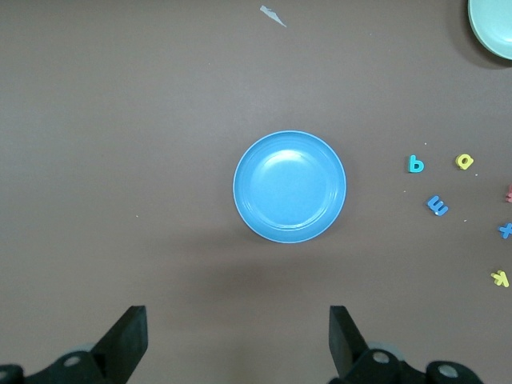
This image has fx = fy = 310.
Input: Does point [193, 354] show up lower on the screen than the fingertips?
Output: Yes.
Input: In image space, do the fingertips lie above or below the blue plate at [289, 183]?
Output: In the 2D image, the fingertips are below the blue plate at [289, 183].
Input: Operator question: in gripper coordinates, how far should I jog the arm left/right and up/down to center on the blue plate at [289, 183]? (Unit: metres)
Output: The alignment correction needed for the blue plate at [289, 183] in the tool frame is 0.065 m to the right and 0.049 m up.
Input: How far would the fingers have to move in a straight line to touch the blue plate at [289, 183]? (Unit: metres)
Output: The blue plate at [289, 183] sits 0.407 m from the gripper's fingertips.
